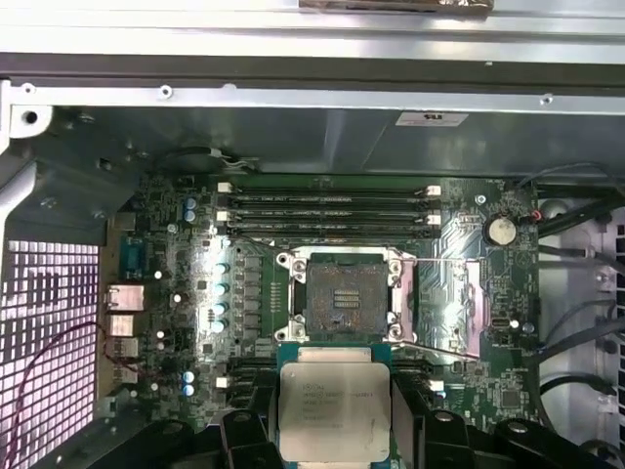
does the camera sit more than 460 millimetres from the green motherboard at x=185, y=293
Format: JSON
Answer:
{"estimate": false}
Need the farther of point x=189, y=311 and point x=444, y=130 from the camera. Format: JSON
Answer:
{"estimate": "point x=189, y=311"}
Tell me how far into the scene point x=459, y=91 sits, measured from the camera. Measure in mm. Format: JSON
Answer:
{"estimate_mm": 140}
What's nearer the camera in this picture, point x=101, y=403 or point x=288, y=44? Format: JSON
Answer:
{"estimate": "point x=101, y=403"}
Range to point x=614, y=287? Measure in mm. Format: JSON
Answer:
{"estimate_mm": 292}
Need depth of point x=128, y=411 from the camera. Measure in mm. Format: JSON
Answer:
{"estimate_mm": 270}
